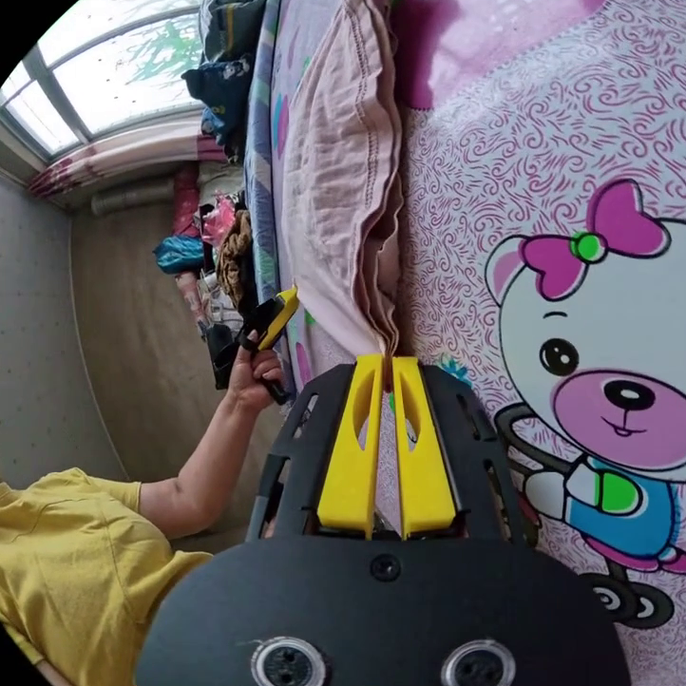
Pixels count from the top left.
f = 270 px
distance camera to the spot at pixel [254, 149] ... 61.2 cm
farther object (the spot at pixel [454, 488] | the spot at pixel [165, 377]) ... the spot at pixel [165, 377]
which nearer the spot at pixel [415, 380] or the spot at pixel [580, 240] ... the spot at pixel [580, 240]
